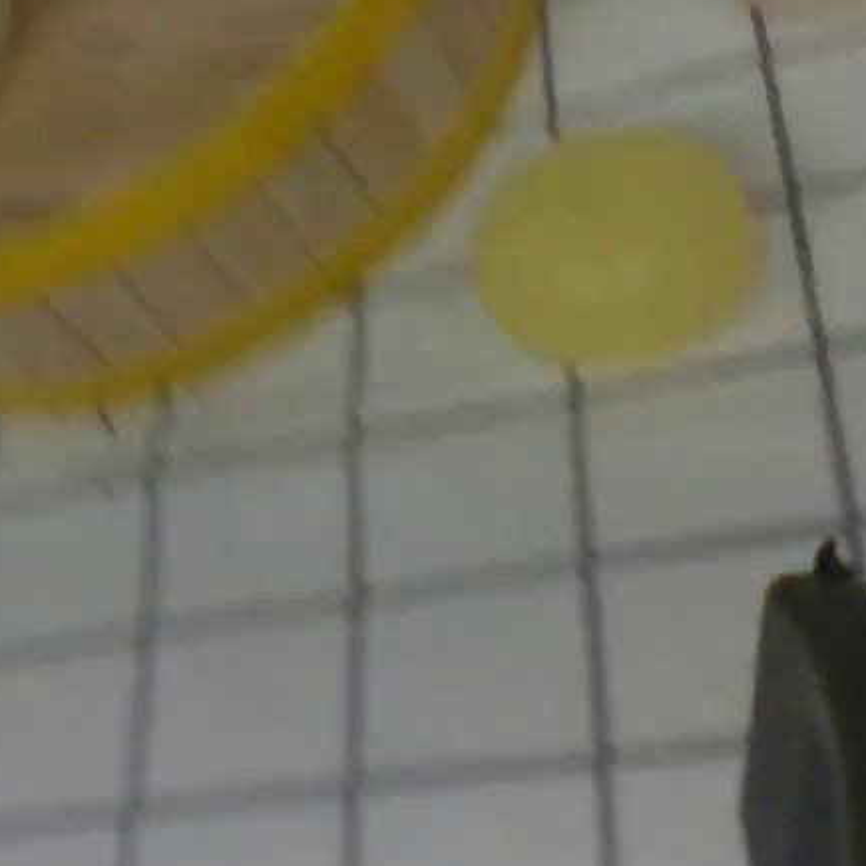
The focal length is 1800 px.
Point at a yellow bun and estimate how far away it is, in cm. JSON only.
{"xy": [616, 245], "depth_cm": 35.2}
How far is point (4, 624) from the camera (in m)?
0.432
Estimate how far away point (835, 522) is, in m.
0.328
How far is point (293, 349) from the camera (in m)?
0.416
